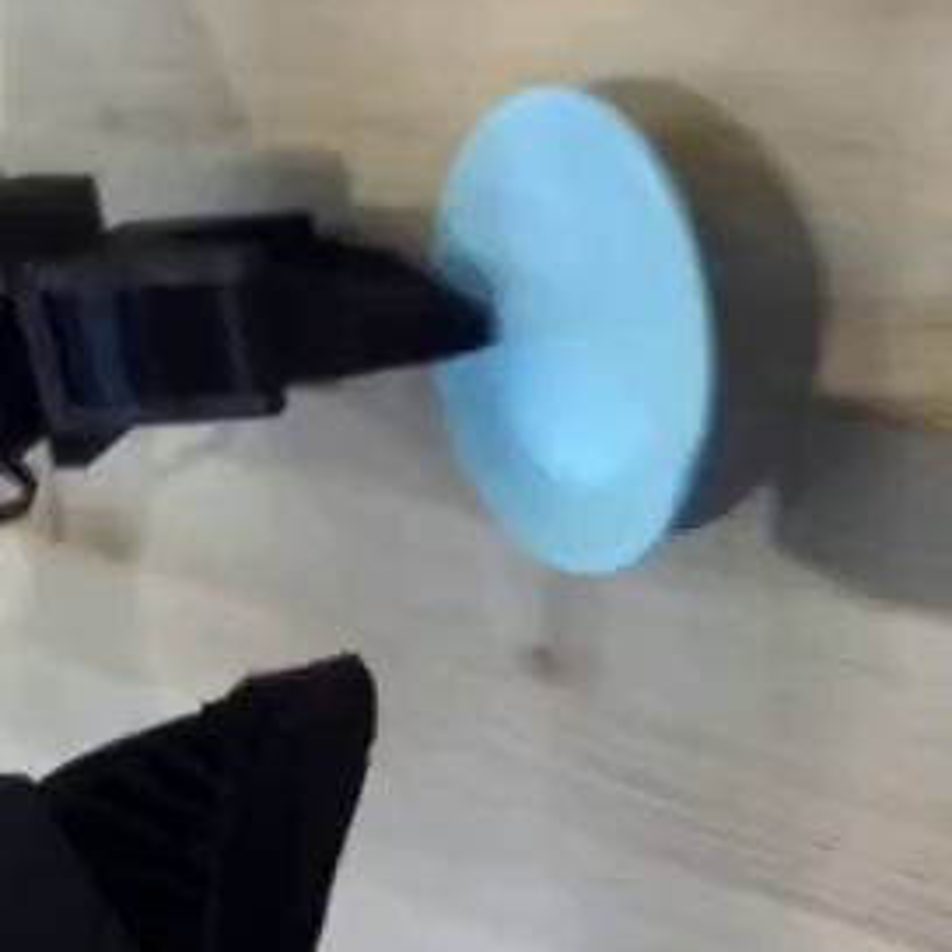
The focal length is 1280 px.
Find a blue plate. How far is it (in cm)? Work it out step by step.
Pixel: (579, 404)
Edges: (569, 88), (581, 571)
Size in the image = √((581 − 569)² + (571 − 88)²) = 483 px
Real size ≈ 11.1 cm
Depth = focal length × real size / size in the image = 1280 × 11.1 / 483 = 29.4 cm
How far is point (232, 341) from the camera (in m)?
0.29
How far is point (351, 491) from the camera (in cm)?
38.5
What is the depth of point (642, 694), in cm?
35.7
